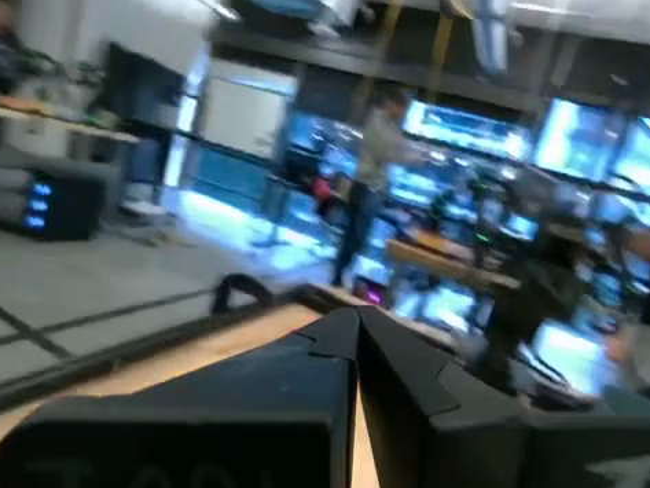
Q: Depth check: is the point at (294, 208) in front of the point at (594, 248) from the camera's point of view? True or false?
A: False.
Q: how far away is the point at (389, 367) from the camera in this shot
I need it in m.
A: It's 0.07 metres away.
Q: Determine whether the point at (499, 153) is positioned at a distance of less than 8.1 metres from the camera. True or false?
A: True.
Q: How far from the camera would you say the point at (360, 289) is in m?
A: Its depth is about 2.94 metres.
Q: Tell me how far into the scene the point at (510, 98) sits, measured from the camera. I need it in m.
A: It's roughly 4.60 metres from the lens.
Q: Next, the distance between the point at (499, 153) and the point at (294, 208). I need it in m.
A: Just about 2.25 metres.
